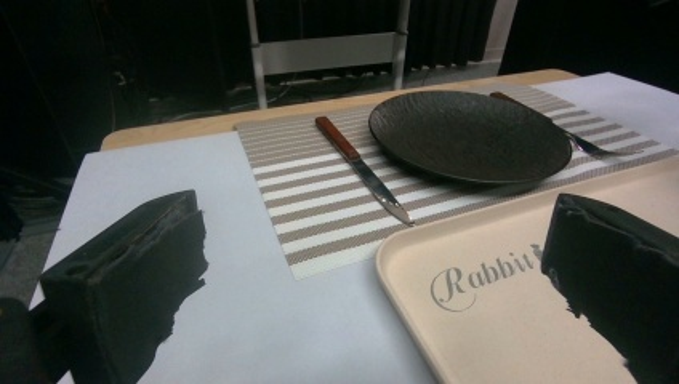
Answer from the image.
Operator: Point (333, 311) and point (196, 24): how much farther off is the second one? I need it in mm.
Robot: about 1249 millimetres
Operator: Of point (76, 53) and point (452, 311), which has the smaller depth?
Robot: point (452, 311)
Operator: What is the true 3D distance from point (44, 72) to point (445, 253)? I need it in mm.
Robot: about 1311 millimetres
